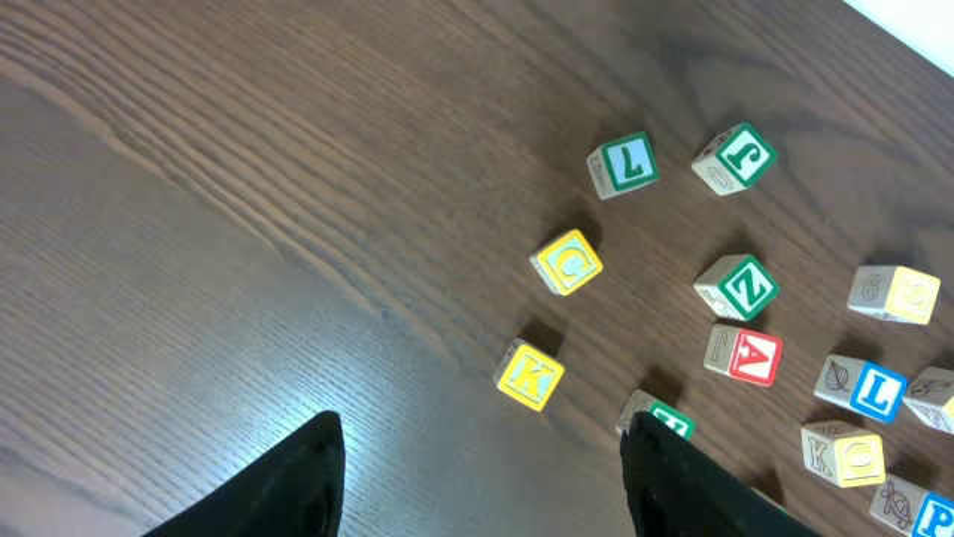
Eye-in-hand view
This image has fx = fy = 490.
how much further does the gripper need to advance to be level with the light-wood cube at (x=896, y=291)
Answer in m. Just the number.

0.188

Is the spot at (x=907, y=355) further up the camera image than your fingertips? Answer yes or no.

Yes.

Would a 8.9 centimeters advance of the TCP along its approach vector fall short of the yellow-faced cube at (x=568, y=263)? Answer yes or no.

Yes.

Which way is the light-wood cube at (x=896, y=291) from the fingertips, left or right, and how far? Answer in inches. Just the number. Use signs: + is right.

10.1

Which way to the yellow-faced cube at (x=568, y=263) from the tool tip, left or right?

right

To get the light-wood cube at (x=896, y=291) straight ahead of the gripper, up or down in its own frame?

down

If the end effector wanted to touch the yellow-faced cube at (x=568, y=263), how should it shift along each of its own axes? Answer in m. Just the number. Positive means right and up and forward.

(0.052, -0.049, 0.185)

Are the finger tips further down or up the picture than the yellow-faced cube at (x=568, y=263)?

Down.

